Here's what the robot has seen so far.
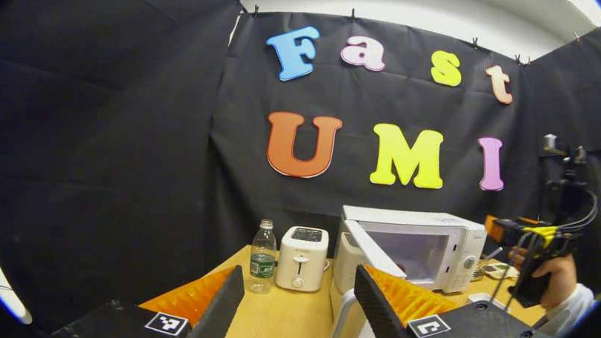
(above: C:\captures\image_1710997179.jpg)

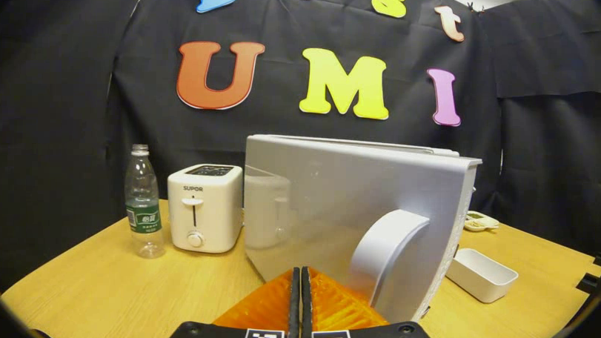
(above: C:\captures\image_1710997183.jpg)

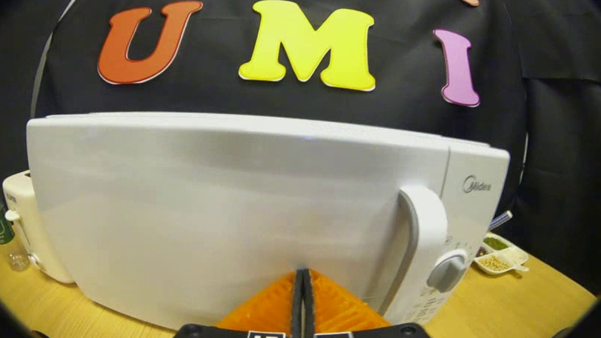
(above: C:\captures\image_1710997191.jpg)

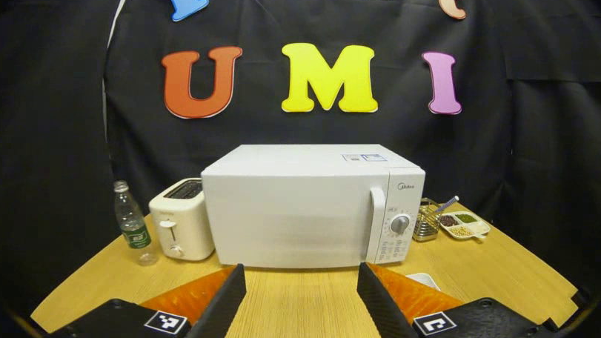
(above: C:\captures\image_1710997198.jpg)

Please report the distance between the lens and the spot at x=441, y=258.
Approximately 43.9 centimeters
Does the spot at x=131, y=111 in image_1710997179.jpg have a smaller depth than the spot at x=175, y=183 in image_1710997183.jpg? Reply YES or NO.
NO
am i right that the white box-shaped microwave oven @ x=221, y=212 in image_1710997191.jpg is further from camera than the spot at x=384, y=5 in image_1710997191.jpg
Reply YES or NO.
NO
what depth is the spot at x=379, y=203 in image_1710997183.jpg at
Approximately 13.8 centimeters
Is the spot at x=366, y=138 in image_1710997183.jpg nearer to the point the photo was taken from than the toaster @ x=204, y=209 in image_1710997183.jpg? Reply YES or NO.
NO
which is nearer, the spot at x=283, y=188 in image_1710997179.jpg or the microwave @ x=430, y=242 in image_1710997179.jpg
The microwave @ x=430, y=242 in image_1710997179.jpg
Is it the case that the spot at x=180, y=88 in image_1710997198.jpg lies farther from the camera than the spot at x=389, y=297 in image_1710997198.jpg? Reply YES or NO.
YES
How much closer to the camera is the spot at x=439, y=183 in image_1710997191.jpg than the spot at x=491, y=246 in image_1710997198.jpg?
30.7 centimeters
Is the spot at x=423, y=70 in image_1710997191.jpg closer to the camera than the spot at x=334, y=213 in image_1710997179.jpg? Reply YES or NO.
YES
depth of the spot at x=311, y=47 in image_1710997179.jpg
Approximately 99.9 centimeters
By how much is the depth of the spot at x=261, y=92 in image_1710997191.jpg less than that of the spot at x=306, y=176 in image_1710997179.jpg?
42.4 centimeters
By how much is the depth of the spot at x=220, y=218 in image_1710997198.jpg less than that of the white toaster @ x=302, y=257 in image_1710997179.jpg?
12.9 centimeters
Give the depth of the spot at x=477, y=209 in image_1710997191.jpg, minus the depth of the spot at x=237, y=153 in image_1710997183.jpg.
-61.6 centimeters
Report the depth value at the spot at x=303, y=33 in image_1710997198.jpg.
Approximately 71.6 centimeters
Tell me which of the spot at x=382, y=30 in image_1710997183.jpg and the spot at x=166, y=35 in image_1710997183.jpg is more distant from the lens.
The spot at x=382, y=30 in image_1710997183.jpg
